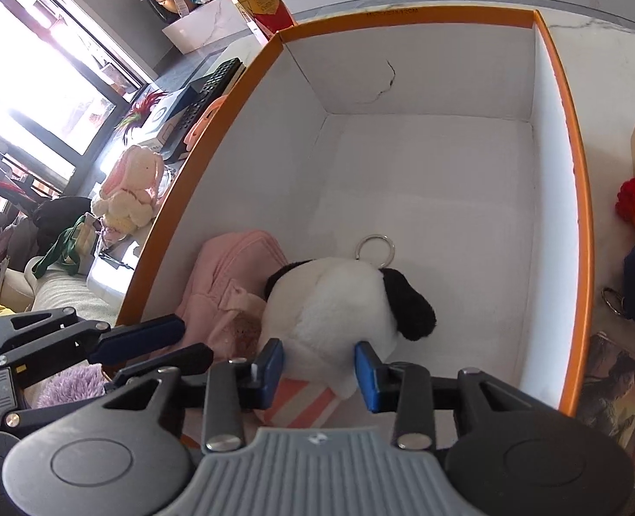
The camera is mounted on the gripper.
### What is the distance between the camera and the surface at x=507, y=365?
The surface at x=507, y=365 sits about 6.5in away.

### Of the surface at x=59, y=316 and the surface at x=133, y=256, which one is farther from the camera?
The surface at x=133, y=256 is deeper.

### How far away from the viewer does the surface at x=366, y=286 sit?
Roughly 5.7in.

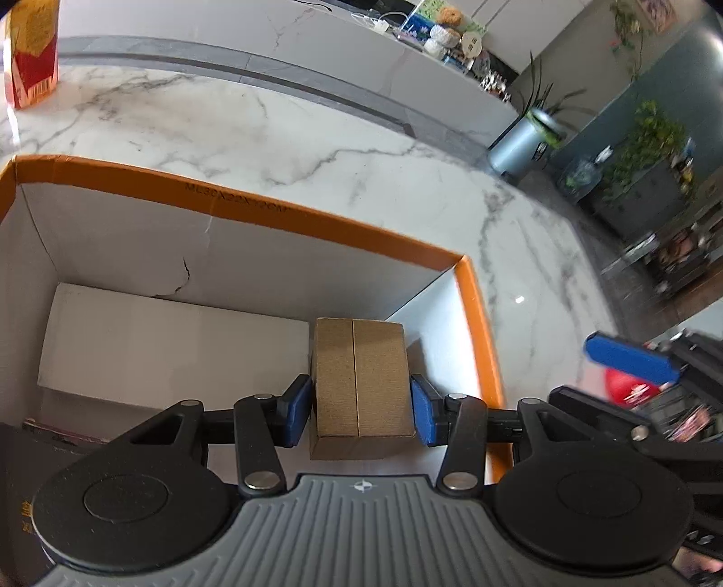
### What is the distance between the camera and the surface at x=542, y=102?
The surface at x=542, y=102 sits about 60.3in away.

### Of the surface at x=605, y=391 and the surface at x=286, y=67, which one is farther from the camera?
The surface at x=286, y=67 is deeper.

### How far away from the viewer does the surface at x=429, y=290 sit?
Roughly 7.0in.

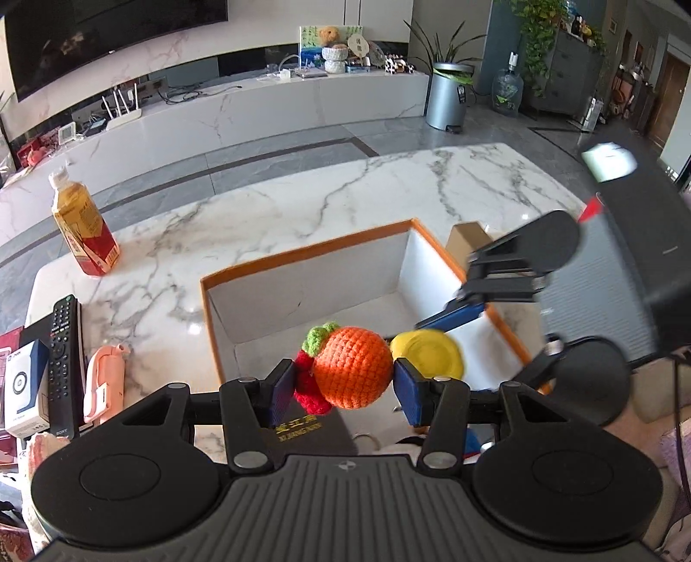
### What is the distance between the camera and the surface at x=153, y=172?
The surface at x=153, y=172 sits about 53.6in away.

### Of the surface at x=512, y=109 and the surface at x=96, y=157, which one is farther from the camera?
The surface at x=512, y=109 is deeper.

### How far away from the viewer does the surface at x=125, y=200 sit?
Roughly 47.7in.

